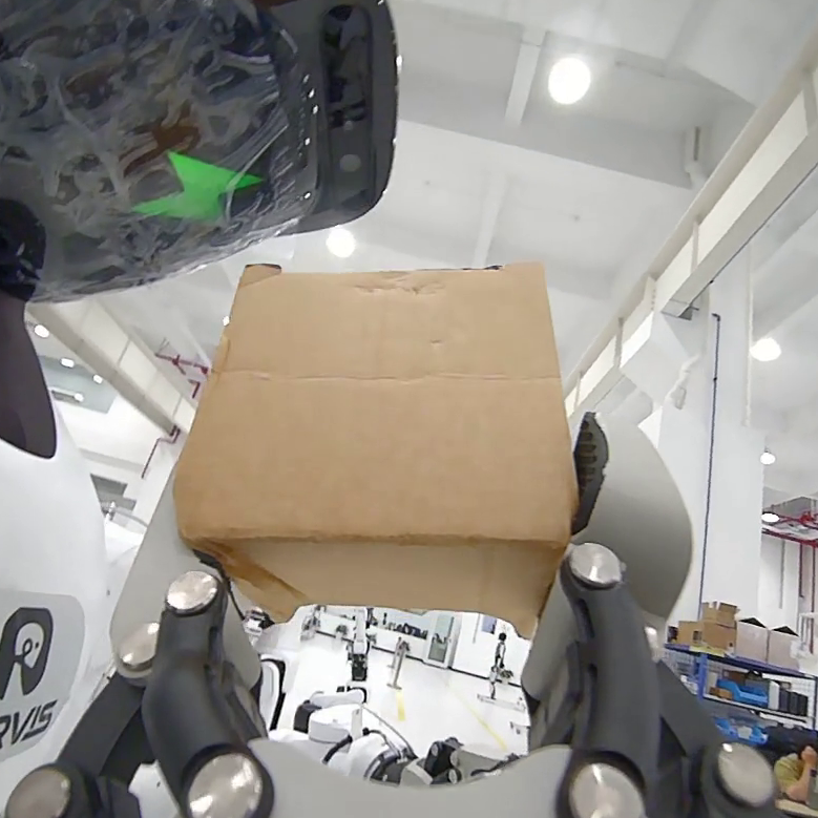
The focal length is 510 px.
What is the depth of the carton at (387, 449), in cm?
10.4
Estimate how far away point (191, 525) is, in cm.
9.8
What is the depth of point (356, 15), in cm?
21.1
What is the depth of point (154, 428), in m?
6.51
